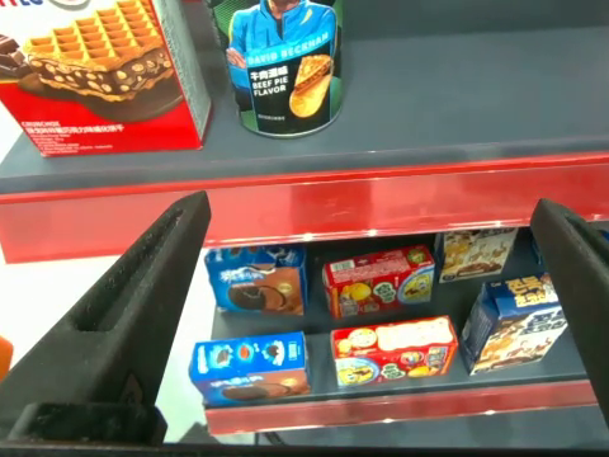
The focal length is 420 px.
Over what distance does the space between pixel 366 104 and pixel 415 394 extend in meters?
0.414

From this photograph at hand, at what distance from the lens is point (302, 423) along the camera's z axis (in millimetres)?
555

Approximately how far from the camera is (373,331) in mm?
501

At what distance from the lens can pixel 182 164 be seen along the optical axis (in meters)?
0.244

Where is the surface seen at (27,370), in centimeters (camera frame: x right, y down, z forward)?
(-4.7, 2.4, 7.3)

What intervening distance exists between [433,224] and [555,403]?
44.9cm

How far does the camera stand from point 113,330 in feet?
0.267

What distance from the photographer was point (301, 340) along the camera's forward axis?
498 millimetres

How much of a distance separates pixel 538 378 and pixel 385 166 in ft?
1.468

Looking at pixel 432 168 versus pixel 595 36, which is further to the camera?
pixel 595 36

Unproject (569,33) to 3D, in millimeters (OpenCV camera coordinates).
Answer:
(205, -151, 305)

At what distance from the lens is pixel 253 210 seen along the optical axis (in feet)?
0.791

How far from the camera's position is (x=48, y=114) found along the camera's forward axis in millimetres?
235

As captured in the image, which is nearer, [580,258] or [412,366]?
[580,258]

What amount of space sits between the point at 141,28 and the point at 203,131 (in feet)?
0.226

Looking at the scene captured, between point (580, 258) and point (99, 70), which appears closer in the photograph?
point (580, 258)

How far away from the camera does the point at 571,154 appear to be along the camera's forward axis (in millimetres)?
226
